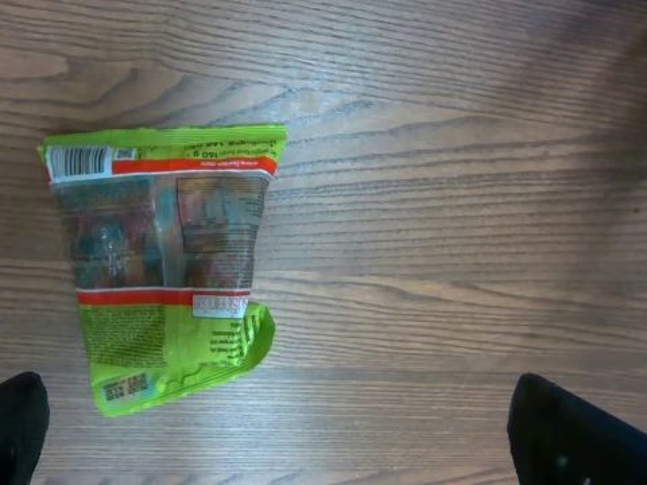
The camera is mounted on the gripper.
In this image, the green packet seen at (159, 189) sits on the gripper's left.
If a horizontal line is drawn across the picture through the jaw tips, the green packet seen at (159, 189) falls above it.
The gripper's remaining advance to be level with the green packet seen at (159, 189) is 16.2 centimetres.
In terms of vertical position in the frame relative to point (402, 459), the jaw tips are further up.
